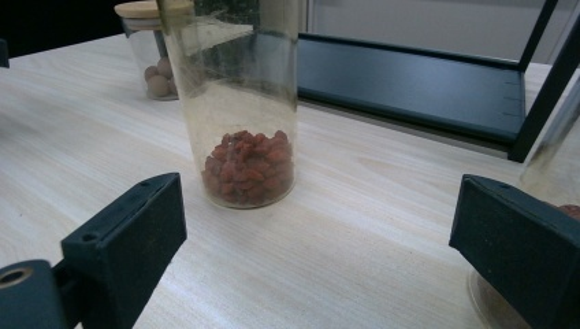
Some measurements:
For the red crumbly content at (x=248, y=172), the width is 53 mm.
From the lens, the jar at (x=230, y=37) is about 130 mm away.
In the real scene, the red crumbly content at (x=248, y=172) and the jar at (x=230, y=37) are separated by 71 mm, point to point.
